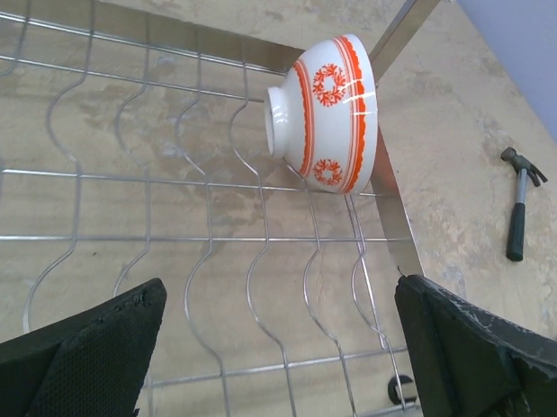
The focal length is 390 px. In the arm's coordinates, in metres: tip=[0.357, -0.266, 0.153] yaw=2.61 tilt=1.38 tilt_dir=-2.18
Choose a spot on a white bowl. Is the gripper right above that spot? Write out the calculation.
White bowl: at (322, 123)
Spot straight below the gripper: (215, 354)
Gap right in the picture ≈ 0.028 m
Gap up in the picture ≈ 0.116 m
Picture right, in the arm's axes = (cos(yaw), sin(yaw)) = (cos(2.61), sin(2.61)) = (-0.862, 0.507)
Picture up, in the arm's axes = (-sin(yaw), cos(yaw)) = (-0.507, -0.862)
Move = gap right × picture right + gap up × picture up = 0.028 × (-0.862, 0.507) + 0.116 × (-0.507, -0.862) = (-0.083, -0.086) m
New position = tip + move = (0.357, -0.266) + (-0.083, -0.086) = (0.274, -0.352) m
Distance to move = √((-0.083)² + (-0.086)²) = 0.120 m
Lined up (within 0.02 m)? 0.120 ≥ 0.02, so no
